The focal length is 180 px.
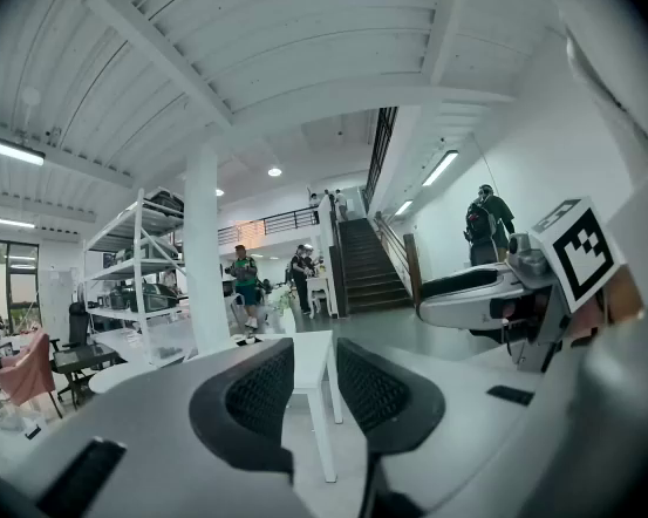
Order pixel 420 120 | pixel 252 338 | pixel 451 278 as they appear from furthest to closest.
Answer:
pixel 420 120, pixel 252 338, pixel 451 278

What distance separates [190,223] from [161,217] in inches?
11.10

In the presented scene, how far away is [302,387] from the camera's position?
0.606 m

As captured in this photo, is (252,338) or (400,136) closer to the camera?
(252,338)

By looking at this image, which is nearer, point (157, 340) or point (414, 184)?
point (157, 340)

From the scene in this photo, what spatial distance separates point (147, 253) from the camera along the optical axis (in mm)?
1122

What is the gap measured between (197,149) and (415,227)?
508.2cm

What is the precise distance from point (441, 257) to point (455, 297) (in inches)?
178.01

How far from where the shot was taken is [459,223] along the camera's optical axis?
2932 mm

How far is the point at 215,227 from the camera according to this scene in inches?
59.91

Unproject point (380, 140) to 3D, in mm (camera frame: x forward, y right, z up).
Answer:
(3288, 1235, 2530)

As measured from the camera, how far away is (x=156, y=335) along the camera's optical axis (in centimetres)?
106.8

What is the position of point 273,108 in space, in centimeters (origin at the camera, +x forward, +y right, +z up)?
(130.8, -45.4, 141.2)

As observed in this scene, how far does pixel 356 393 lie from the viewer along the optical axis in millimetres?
80

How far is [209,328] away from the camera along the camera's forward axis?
51.02 inches

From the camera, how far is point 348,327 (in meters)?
2.524

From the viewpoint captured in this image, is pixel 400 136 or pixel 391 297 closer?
pixel 400 136

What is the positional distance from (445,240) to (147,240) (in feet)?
15.868

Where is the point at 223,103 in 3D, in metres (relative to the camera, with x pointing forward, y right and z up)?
(1.183, -0.932, 1.469)

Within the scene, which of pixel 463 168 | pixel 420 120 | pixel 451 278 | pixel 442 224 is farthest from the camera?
pixel 442 224

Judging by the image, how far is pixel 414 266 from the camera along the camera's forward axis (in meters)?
2.839

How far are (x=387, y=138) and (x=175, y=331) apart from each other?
13.732 feet

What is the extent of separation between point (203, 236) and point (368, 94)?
1968 mm
